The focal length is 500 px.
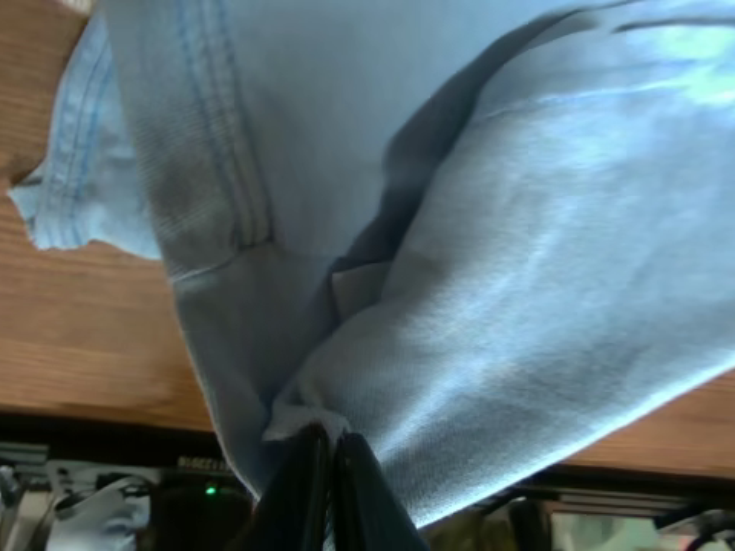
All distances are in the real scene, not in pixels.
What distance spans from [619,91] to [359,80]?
0.077 m

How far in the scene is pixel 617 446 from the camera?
0.385 m

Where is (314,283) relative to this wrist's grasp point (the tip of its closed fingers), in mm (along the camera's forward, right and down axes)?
(70, -10, -31)

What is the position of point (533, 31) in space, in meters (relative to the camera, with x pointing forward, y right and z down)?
(0.146, 0.047, -0.070)

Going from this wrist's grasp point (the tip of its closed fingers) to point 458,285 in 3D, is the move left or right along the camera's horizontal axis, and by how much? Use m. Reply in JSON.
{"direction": "right", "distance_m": 0.034}

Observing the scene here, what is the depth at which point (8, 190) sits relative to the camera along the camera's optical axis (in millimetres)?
174

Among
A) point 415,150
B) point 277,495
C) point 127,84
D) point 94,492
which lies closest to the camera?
point 277,495

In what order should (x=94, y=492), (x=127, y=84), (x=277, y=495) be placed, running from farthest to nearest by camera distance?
(x=94, y=492)
(x=127, y=84)
(x=277, y=495)

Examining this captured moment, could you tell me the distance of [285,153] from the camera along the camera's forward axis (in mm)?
153

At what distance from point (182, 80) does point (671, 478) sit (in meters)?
0.484

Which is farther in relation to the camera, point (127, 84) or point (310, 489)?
point (127, 84)

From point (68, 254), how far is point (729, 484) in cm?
54.1

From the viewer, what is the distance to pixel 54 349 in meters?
0.248

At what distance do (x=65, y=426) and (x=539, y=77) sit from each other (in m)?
0.334

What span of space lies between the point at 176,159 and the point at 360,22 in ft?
0.214

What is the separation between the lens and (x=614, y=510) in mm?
441

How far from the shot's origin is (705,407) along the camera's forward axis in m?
0.347

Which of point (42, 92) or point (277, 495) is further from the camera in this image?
point (42, 92)

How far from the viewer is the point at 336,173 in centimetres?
15.8

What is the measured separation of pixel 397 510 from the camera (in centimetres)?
6.4

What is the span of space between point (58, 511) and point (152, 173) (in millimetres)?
300

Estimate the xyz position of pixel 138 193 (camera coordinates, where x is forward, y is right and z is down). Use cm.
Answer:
(16.1, -7.7, -2.7)

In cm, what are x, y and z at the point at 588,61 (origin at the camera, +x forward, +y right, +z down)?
(14.6, 6.3, -6.1)

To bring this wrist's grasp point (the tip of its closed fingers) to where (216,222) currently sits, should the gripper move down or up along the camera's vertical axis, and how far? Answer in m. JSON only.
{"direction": "up", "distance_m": 0.050}

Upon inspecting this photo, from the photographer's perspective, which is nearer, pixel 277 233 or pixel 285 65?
pixel 285 65

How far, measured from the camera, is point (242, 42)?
0.448 feet

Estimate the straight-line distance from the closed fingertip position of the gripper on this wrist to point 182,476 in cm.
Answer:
24.9
